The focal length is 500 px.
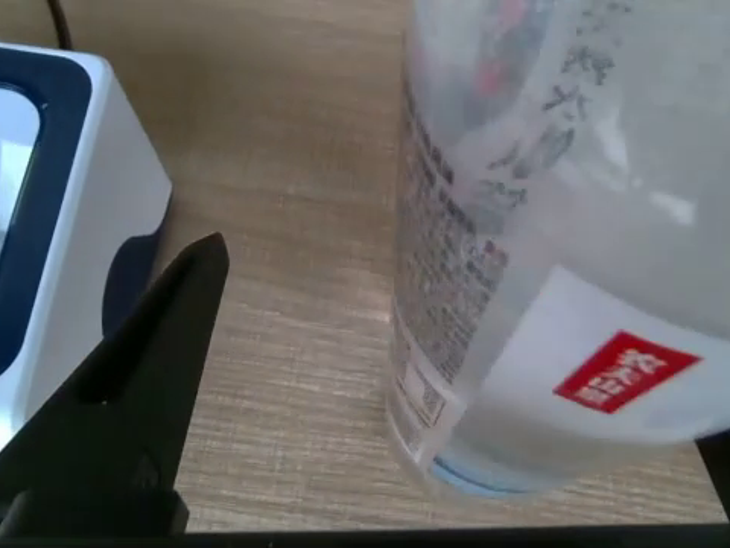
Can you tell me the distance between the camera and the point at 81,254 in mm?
129

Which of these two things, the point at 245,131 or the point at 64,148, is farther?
the point at 245,131

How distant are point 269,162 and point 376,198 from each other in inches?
1.88

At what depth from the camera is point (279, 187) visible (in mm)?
208

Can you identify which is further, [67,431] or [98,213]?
[98,213]

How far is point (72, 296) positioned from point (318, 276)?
0.09 meters

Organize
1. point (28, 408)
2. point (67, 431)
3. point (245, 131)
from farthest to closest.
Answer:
point (245, 131) > point (28, 408) > point (67, 431)

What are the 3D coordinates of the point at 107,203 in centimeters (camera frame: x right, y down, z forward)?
(-7.2, -2.0, 14.1)

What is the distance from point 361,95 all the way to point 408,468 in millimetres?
166

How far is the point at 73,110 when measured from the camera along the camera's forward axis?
0.13 metres

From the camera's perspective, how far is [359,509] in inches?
6.32

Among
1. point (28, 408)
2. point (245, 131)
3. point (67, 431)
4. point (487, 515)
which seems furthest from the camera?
point (245, 131)

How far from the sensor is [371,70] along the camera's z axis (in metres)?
0.24

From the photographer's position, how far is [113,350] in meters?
0.08

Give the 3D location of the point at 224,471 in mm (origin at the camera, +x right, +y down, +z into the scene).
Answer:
(-45, 63, 161)

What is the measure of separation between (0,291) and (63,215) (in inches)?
0.86

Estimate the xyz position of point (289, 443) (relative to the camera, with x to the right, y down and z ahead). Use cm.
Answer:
(-2.5, 5.7, 16.6)

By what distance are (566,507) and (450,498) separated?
41mm

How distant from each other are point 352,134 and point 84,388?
0.17m

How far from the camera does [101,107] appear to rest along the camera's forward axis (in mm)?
134

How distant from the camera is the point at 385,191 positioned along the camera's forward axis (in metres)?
0.21

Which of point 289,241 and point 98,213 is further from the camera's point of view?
point 289,241

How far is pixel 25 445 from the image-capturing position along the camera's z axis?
0.221 feet
